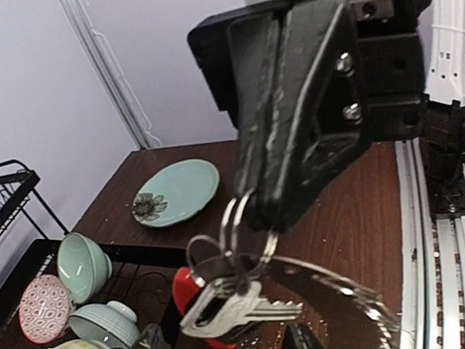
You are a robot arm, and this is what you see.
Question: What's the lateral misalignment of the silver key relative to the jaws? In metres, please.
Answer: Best guess: 0.005m right.

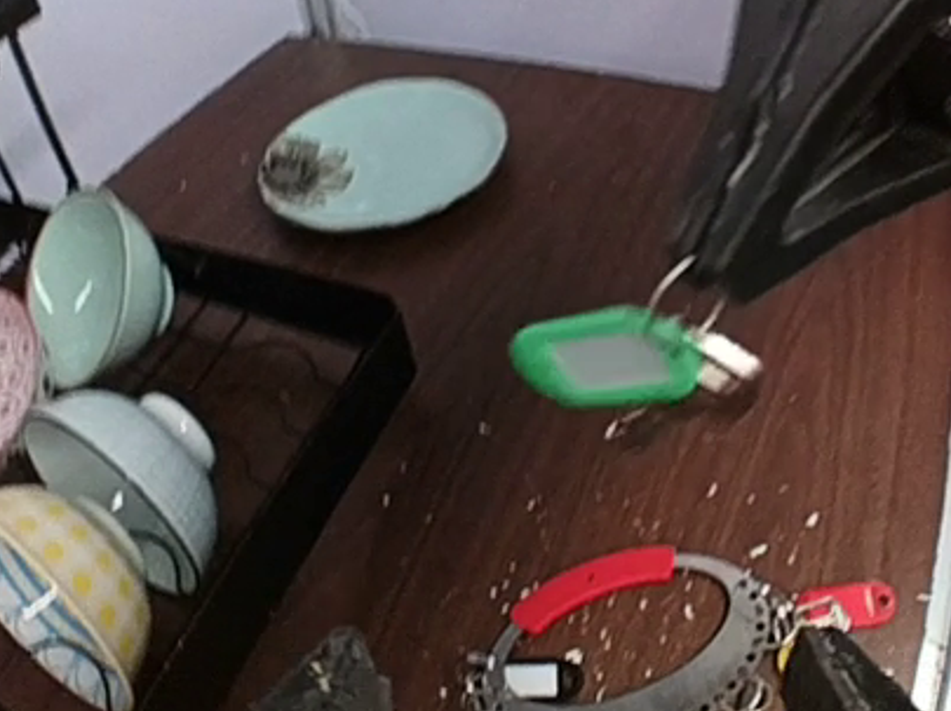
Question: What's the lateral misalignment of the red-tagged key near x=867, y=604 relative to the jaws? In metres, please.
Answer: Best guess: 0.131m right.

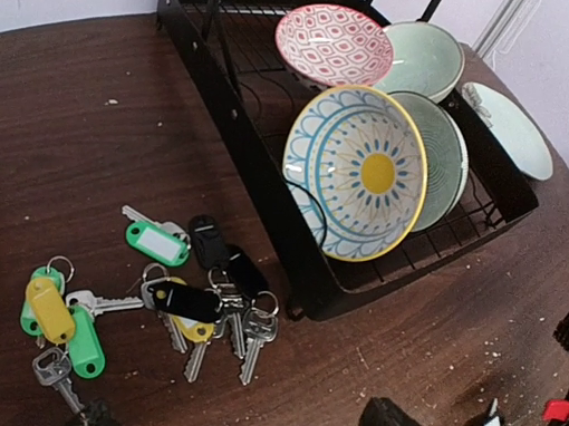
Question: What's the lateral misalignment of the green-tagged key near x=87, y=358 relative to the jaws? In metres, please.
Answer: Best guess: 0.097m left.

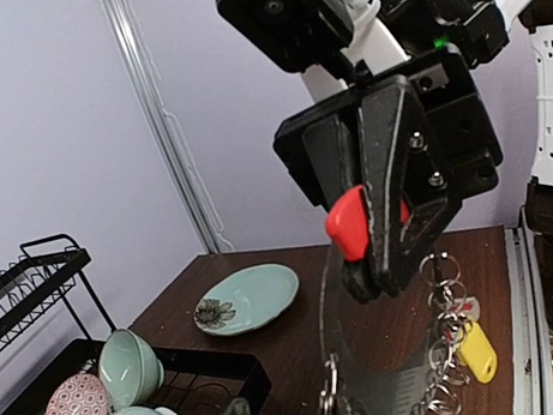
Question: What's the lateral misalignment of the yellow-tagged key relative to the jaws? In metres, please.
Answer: Best guess: 0.099m right.

